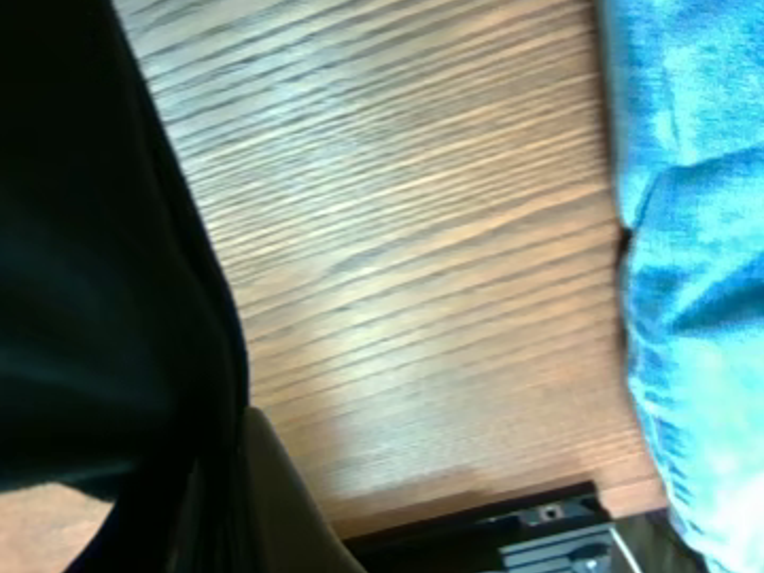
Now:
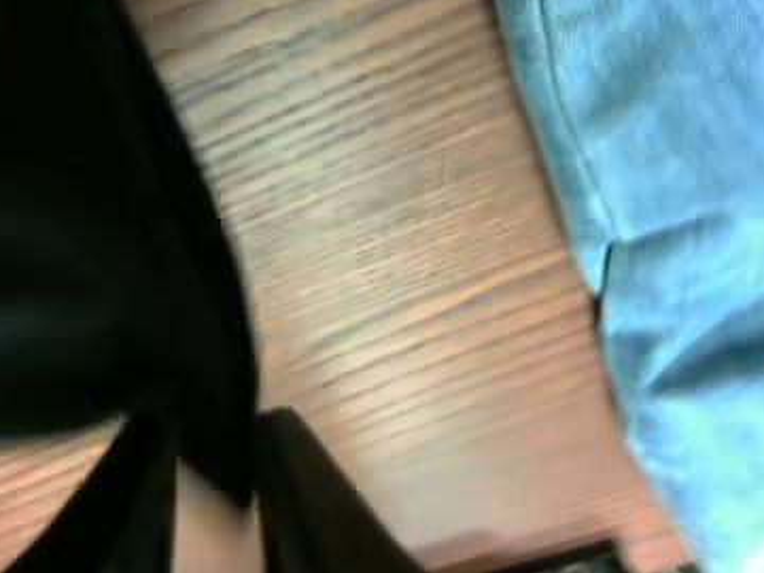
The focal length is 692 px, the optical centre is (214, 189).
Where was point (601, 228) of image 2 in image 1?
[661, 150]
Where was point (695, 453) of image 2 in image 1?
[696, 395]
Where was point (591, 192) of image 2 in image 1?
[660, 108]
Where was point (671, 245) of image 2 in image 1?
[719, 177]
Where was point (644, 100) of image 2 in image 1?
[733, 8]
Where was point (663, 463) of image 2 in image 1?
[661, 405]
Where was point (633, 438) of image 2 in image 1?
[635, 379]
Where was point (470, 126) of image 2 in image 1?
[533, 37]
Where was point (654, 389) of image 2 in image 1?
[671, 328]
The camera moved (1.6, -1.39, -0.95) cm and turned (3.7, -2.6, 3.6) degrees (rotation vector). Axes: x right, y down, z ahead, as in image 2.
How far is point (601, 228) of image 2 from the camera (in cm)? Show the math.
In image 1: (661, 150)
Lens distortion: small
Corrected for the turn = (661, 150) rotated by (-3.7, 2.6, -3.6) degrees = (703, 164)
Parallax in x = 703 − 601 = 102 px
Pixels from centre = 703 − 214 = 489 px
Depth = (focal length × move right − pixels from centre × move ahead) ÷ parallax = (692 × 1.6 − 489 × (-0.95)) ÷ 102 = (1107.2 − (-464.55)) ÷ 102 = 1571.75 ÷ 102 = 15.4 cm
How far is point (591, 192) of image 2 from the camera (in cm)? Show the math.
In image 1: (660, 108)
Lens distortion: small
Corrected for the turn = (660, 108) rotated by (-3.7, 2.6, -3.6) degrees = (698, 122)
Parallax in x = 698 − 591 = 107 px
Pixels from centre = 698 − 214 = 484 px
Depth = (focal length × move right − pixels from centre × move ahead) ÷ parallax = (692 × 1.6 − 484 × (-0.95)) ÷ 107 = (1107.2 − (-459.8)) ÷ 107 = 1567 ÷ 107 = 14.6 cm
